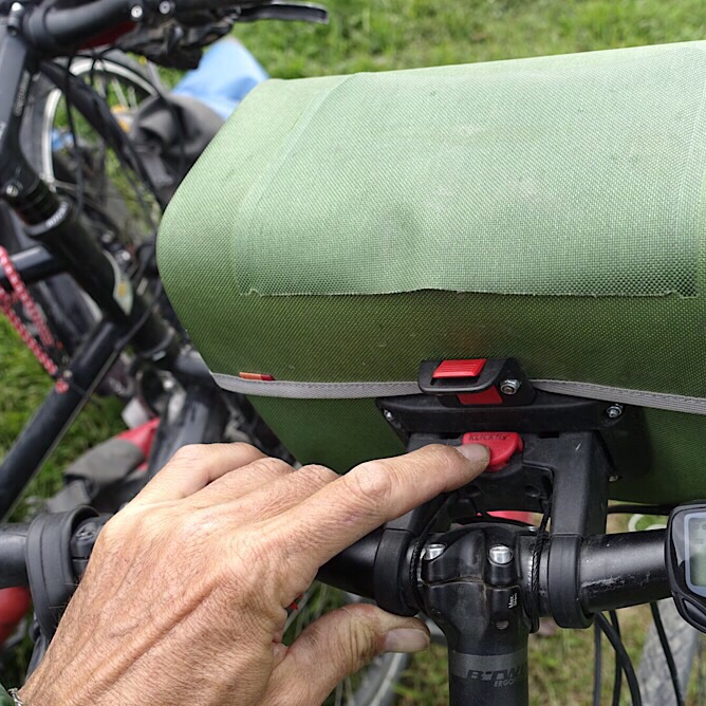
Edge to edge, the black plastic clamp at (53, 564) spans 2 cm.
The length of the black plastic clamp at (53, 564) is about 5 cm.
The black plastic clamp at (53, 564) and the green handlebar bag at (560, 246) sit about 24 cm from each other.
The z-distance from the camera to the green handlebar bag at (560, 246) is 52 cm.
